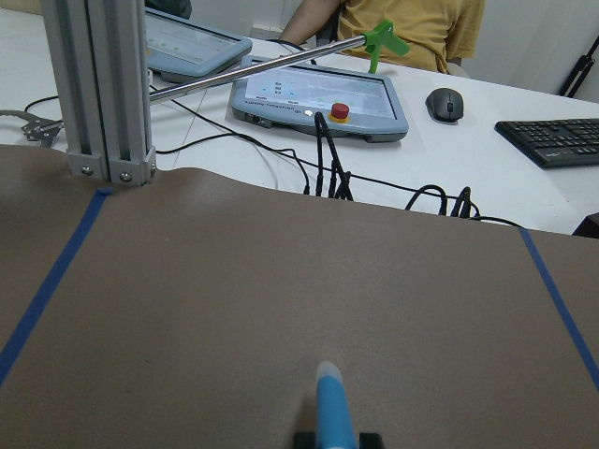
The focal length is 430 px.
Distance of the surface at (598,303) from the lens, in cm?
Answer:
Its depth is about 38 cm.
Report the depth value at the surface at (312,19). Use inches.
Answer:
Depth: 54 in.
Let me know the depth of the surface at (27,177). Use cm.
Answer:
That's 37 cm.
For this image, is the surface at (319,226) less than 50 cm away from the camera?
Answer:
yes
